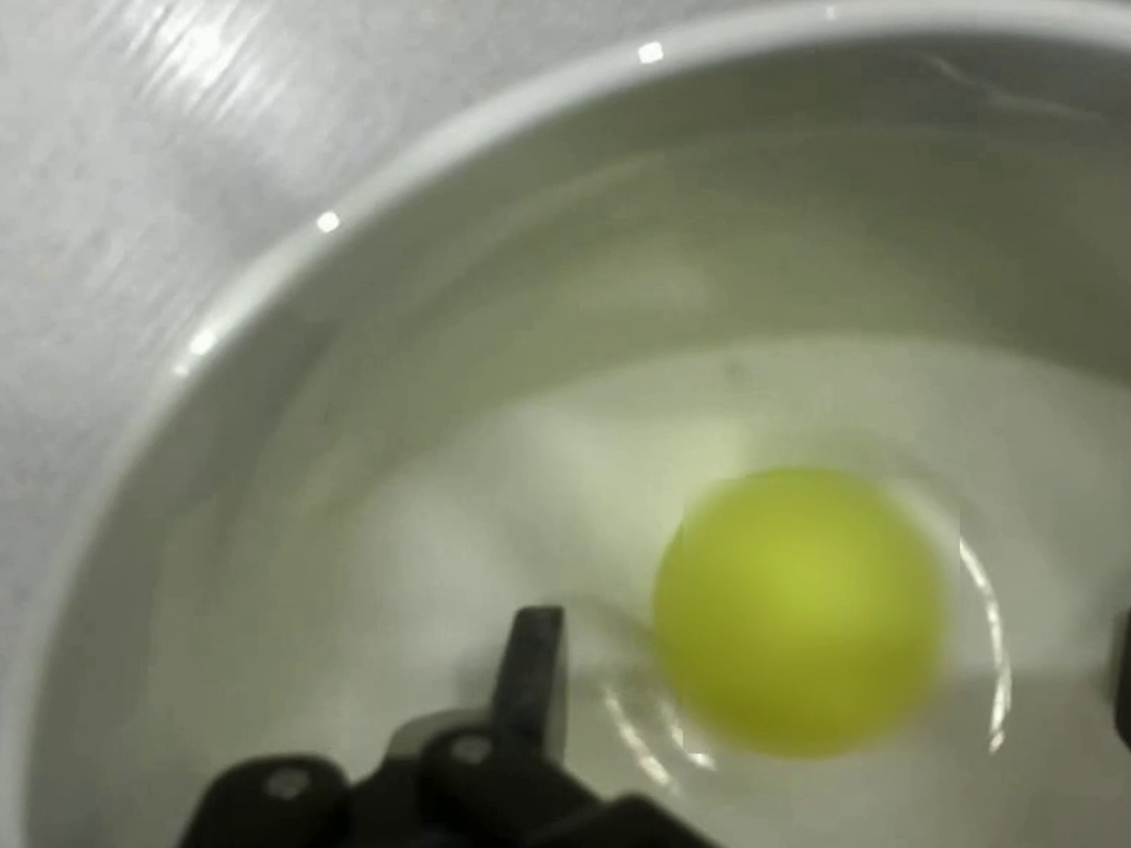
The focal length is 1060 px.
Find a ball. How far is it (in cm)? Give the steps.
Location: (798, 612)
Edge pixels: (653, 612), (944, 612)
Size in pixels = 944 - 653 = 291 px
Actual size ≈ 4.2 cm
Distance from the camera = focal length × actual size / size in pixels = 1060 × 4.2 / 291 = 15.3 cm
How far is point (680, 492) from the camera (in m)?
0.16
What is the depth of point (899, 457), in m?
0.16
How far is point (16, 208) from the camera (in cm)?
15.9
